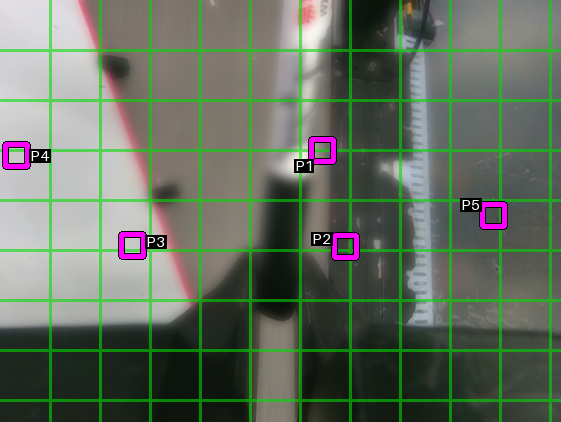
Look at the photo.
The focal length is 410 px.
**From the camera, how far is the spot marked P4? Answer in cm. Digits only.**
29.6

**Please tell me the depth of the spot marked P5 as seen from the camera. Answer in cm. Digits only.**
53.1

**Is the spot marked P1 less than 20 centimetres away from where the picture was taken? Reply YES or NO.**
NO

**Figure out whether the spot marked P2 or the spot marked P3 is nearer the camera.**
spot marked P3

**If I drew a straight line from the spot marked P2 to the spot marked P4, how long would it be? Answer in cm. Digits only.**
33.4

